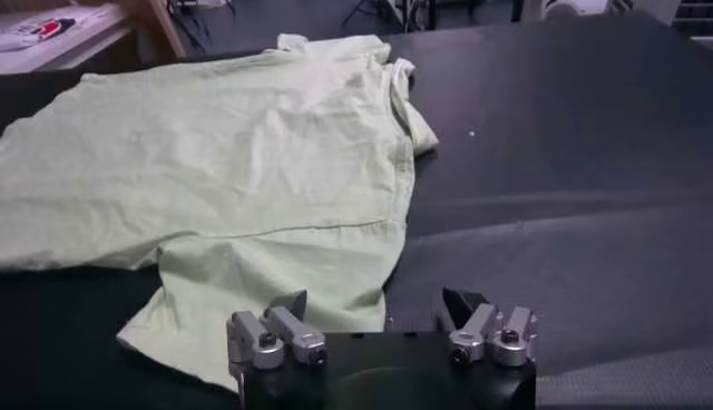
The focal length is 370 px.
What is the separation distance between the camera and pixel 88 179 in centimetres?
39.7

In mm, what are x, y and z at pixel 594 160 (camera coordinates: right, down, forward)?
(213, -45, 328)

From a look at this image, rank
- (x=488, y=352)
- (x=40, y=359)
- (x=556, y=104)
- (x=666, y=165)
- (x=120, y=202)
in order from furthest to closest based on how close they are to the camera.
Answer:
(x=556, y=104) → (x=120, y=202) → (x=666, y=165) → (x=40, y=359) → (x=488, y=352)

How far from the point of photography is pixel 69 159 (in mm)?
437

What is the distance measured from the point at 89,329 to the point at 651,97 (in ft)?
1.862

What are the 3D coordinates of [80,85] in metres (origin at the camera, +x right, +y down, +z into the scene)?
(-0.475, -0.215, 0.620)

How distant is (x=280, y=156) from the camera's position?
392 mm

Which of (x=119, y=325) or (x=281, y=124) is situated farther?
(x=281, y=124)

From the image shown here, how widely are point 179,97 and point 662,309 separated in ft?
1.934

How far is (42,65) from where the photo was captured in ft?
2.641

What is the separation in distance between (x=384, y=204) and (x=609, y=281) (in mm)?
169

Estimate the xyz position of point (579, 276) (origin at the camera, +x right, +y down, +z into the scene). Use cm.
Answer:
(15.0, 4.5, 24.6)

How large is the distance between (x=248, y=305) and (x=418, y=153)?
0.212 meters

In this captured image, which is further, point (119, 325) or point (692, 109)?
point (692, 109)

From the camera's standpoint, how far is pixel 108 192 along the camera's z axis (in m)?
0.374

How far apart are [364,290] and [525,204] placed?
0.505 feet

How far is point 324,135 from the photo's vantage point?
16.19 inches

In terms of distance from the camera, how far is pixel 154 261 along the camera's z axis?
30.2cm

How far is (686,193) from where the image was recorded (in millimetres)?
288

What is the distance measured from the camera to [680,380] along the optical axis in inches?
7.66

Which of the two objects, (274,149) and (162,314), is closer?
(162,314)

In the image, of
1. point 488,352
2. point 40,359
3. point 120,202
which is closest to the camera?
point 488,352

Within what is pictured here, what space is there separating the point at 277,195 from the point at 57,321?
19.4cm
